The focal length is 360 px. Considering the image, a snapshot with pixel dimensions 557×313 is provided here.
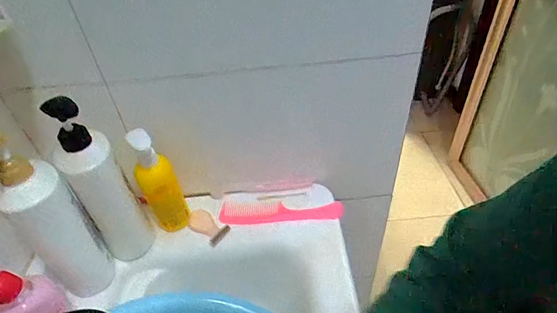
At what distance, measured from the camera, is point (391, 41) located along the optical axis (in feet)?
1.556

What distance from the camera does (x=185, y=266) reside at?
1.959 feet

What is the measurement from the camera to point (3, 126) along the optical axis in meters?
0.523

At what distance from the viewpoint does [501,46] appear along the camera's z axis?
4.001 feet

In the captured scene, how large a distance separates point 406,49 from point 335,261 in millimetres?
345

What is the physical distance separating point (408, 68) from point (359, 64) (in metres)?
0.084

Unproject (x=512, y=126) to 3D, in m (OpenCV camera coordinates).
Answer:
(0.894, -0.113, 1.385)

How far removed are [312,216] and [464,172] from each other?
1437 mm

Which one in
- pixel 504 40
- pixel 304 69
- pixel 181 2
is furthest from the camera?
pixel 504 40

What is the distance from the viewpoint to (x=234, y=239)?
609 mm

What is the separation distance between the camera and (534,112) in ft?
4.334

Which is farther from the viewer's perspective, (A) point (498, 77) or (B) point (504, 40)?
(A) point (498, 77)

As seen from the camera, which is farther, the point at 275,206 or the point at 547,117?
the point at 547,117

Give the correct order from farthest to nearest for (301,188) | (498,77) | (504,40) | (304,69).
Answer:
(498,77), (504,40), (301,188), (304,69)

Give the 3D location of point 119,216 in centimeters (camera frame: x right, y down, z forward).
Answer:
(-25.1, 9.5, 57.1)

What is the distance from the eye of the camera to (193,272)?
596 millimetres

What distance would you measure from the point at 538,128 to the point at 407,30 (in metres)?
1.172

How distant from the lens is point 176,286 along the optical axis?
0.587 m

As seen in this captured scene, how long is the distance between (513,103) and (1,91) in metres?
1.493

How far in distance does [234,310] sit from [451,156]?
5.101ft

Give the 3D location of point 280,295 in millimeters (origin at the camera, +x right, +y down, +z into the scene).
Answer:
(3, 228, 593)

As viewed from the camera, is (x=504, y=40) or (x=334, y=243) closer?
(x=334, y=243)

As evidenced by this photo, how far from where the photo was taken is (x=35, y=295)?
429 millimetres
